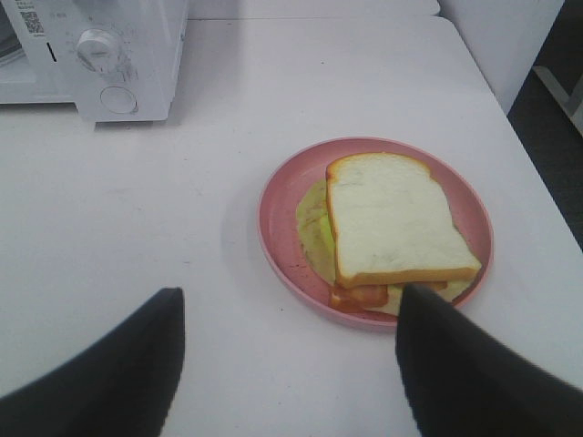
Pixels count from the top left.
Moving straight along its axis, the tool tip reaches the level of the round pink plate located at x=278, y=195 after 0.313 metres.
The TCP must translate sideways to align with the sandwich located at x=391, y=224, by 0.087 metres right.
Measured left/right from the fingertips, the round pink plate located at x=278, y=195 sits 0.006 metres left.
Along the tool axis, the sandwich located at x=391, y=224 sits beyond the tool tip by 0.239 metres.
